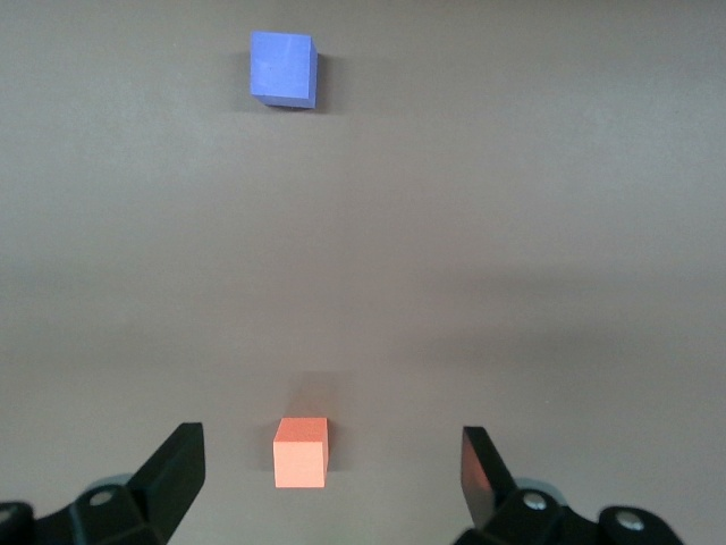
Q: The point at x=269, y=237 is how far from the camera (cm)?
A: Estimated at 53.5 cm.
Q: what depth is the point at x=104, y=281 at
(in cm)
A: Its depth is about 54.5 cm.
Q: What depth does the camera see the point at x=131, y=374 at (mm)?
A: 572 mm from the camera.
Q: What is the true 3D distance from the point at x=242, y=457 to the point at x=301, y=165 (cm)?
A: Around 39.9 cm.
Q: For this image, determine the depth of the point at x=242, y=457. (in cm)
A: The camera is 60.0 cm from the point at x=242, y=457.
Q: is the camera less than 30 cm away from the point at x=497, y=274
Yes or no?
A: no
